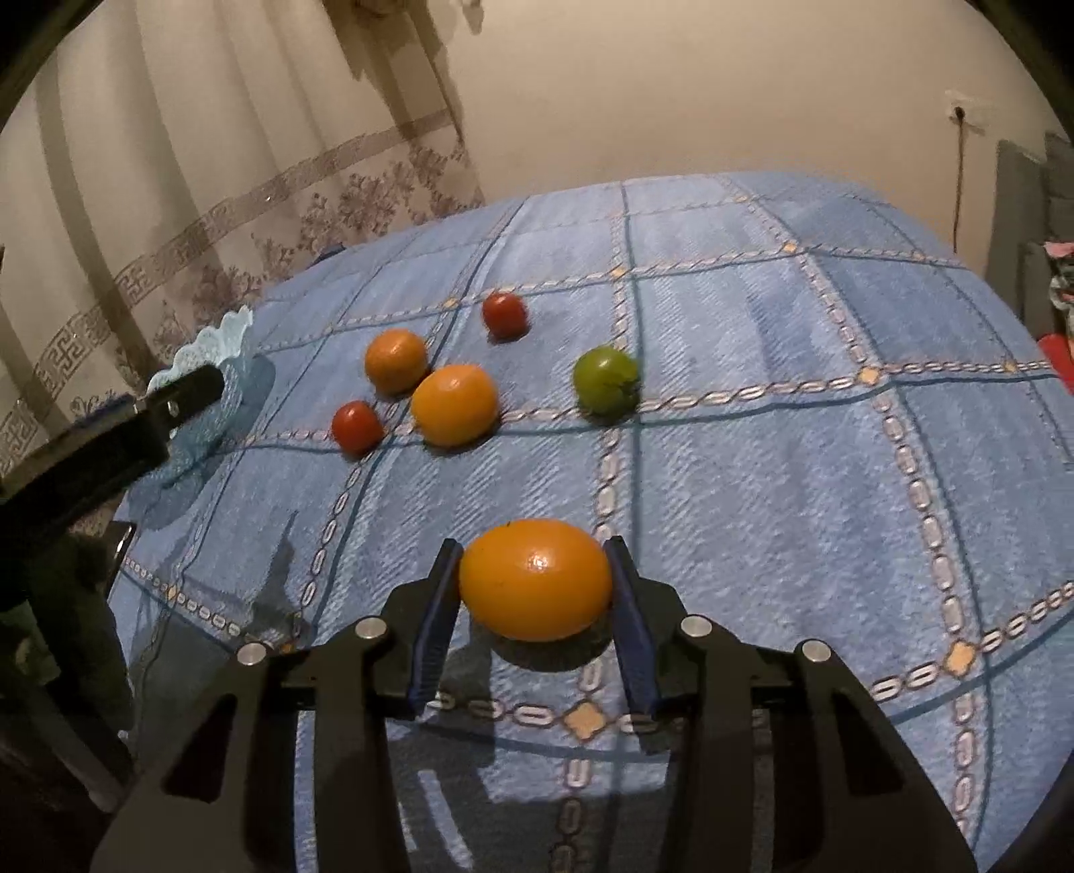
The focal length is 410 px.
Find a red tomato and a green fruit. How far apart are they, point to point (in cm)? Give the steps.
Red tomato: at (356, 428), depth ≈ 20.1 cm
Green fruit: at (605, 379), depth ≈ 16.7 cm
Difference in the image plane ≈ 12.3 cm
Depth difference = 20.1 - 16.7 = 3.4 cm
Straight-line distance = √(difference in the image plane² + depth difference²) = √(12.3² + 3.4²) = 12.8 cm
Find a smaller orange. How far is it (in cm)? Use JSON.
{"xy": [397, 360], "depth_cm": 22.2}
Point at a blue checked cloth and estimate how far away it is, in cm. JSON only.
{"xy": [771, 470], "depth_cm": 13.8}
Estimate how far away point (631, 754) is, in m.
0.09
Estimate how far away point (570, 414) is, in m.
0.19
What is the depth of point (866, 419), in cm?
13.2
